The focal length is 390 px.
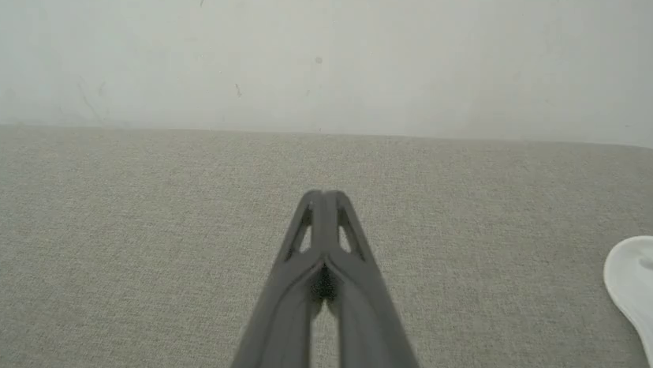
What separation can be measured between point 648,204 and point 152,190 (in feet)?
1.353

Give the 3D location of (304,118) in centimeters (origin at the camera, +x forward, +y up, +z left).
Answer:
(58.9, 10.0, 3.4)

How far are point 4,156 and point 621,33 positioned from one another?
71.6 cm

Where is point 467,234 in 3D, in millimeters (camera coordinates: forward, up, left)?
(282, -36, -100)

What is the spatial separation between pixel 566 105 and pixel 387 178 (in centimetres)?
33.9

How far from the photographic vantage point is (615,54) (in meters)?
0.467

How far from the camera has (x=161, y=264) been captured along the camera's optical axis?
262 mm

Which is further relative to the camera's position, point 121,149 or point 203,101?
point 203,101

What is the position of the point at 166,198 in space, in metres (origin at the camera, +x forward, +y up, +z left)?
(0.324, -0.012, 0.132)

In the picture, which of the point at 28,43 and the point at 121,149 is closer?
the point at 121,149

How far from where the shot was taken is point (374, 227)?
288 millimetres

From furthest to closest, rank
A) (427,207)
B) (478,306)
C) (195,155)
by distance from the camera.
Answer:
(195,155) > (427,207) > (478,306)

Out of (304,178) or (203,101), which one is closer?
(304,178)

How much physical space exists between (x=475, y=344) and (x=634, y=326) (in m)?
0.095

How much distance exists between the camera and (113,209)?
0.312m

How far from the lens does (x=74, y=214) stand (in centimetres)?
30.8

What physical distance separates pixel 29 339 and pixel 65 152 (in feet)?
0.803

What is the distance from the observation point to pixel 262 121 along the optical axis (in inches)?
23.76

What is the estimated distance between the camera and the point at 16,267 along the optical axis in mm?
262

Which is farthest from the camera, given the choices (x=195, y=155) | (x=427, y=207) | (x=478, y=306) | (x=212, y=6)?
(x=212, y=6)

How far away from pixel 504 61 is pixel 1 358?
0.557 m

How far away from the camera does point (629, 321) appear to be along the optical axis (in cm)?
22.4

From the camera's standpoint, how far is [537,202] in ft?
1.031
